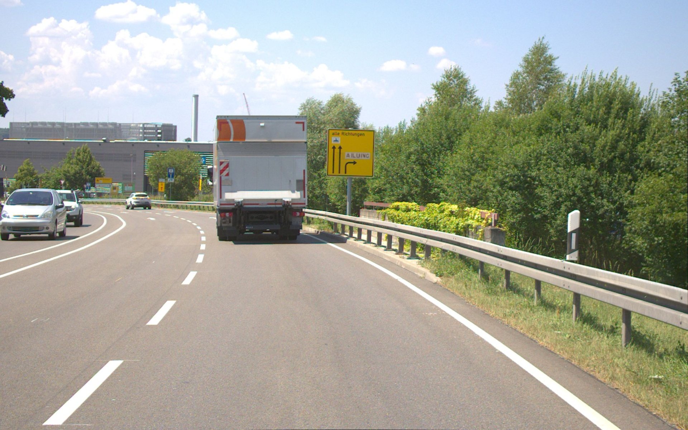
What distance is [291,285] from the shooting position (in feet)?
61.9

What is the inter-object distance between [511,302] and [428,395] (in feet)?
22.6

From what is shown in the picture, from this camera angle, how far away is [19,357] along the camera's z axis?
11031mm

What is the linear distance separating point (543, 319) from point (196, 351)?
165 inches

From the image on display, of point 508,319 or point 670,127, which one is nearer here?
point 508,319

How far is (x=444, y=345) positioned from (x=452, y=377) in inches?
80.1

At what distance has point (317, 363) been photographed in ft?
35.0

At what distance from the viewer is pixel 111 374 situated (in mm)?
9976

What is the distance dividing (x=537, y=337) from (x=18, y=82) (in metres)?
47.0

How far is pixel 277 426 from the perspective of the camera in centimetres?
789

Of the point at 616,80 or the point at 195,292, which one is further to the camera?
the point at 616,80

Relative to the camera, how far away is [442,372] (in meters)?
10.2

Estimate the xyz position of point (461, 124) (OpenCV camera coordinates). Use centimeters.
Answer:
(632, -451, 6458)

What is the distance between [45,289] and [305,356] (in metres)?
8.11

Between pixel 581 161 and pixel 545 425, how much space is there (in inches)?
1542

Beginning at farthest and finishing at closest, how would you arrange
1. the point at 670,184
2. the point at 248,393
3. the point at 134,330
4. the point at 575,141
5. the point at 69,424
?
the point at 575,141, the point at 670,184, the point at 134,330, the point at 248,393, the point at 69,424

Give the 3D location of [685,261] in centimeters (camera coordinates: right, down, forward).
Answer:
(1118, 164, 3993)

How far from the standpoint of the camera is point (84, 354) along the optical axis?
1116 cm

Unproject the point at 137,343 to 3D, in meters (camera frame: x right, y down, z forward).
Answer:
(-2.03, 1.30, 12.18)

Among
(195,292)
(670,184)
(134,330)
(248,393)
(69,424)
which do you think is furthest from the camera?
(670,184)

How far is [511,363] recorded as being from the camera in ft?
35.1

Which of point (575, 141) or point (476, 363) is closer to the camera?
point (476, 363)

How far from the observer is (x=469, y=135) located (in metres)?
64.3
